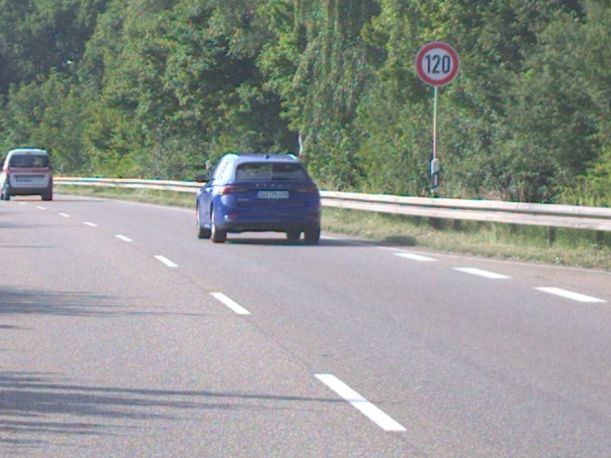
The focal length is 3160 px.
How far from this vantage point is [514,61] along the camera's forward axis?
60305mm

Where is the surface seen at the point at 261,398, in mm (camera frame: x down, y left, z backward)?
(1033, 273, -19424)

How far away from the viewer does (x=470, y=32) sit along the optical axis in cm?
6078

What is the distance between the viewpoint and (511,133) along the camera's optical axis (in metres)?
61.8

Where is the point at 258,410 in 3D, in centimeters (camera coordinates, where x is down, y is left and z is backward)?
(106, 27, -1850)

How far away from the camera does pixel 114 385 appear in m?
20.2

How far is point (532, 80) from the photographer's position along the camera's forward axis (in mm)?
59361

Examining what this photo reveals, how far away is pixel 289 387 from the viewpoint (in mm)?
20196

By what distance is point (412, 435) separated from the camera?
16974mm

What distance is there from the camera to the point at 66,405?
18.8m

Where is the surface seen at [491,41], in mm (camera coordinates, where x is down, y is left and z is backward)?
(-3577, -3552, -60629)

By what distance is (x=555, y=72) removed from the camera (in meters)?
57.3
